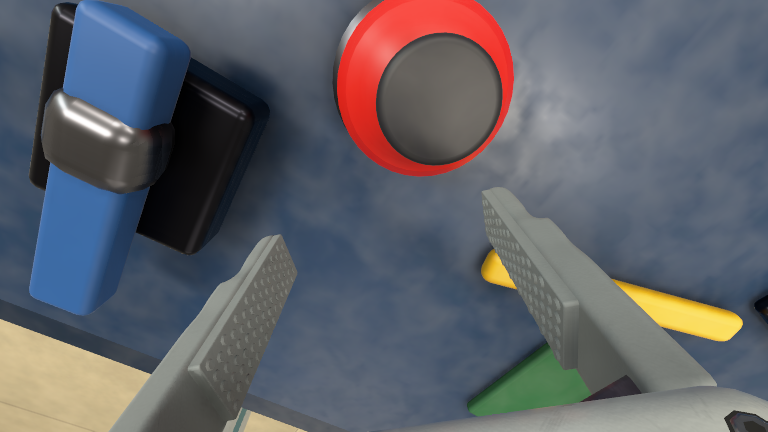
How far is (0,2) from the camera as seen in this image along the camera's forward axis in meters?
0.23

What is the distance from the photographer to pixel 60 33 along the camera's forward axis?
0.20 m

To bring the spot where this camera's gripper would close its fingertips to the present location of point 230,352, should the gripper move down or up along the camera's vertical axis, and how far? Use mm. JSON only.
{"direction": "down", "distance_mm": 32}

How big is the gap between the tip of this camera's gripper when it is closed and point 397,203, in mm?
151

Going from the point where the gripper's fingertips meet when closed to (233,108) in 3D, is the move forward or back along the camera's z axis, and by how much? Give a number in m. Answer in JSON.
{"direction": "forward", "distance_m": 0.069}

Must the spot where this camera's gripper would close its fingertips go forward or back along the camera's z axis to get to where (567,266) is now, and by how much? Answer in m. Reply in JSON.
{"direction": "back", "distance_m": 0.066}

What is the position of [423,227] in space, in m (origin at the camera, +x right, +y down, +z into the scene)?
(0.037, 0.011, 0.306)

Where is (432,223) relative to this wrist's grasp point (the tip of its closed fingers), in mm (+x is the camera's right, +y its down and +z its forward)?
(46, 0, 158)

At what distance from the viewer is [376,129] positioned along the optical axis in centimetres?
17.5

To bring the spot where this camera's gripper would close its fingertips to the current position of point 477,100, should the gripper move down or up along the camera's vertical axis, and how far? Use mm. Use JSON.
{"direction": "up", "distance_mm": 53}

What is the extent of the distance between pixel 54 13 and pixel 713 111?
46.6 cm

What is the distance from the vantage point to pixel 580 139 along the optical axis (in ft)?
0.88

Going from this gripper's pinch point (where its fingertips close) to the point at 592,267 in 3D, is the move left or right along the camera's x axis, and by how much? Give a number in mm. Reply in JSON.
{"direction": "right", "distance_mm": 51}

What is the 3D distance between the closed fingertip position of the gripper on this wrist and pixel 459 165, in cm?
8.0

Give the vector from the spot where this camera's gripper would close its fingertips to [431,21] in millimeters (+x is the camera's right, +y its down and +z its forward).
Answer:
(23, -100, 8)

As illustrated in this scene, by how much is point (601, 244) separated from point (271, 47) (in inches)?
13.35

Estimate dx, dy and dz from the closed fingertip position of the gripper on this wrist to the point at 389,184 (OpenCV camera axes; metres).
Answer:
(0.005, -0.035, 0.142)

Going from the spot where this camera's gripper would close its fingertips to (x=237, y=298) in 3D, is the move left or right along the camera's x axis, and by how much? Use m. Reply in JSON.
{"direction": "left", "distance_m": 0.047}

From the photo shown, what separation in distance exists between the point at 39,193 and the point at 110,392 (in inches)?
80.95

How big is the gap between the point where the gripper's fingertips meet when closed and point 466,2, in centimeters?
12.1
